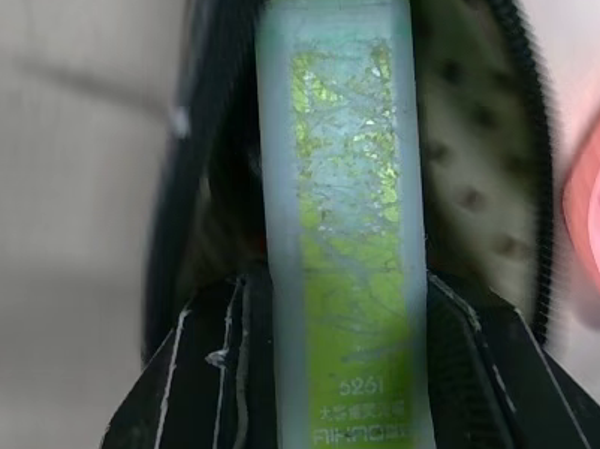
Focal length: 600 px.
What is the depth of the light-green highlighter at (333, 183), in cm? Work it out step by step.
Real size ~ 2.3 cm
Edges: (262, 188), (420, 179)
Size in the image = sqrt((420 - 262)**2 + (188 - 179)**2) = 158 px
Distance from the camera = focal length * real size / size in the image = 600 * 2.3 / 158 = 8.7 cm
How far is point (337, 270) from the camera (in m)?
0.09
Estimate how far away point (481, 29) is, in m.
0.10
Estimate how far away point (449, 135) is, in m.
0.11
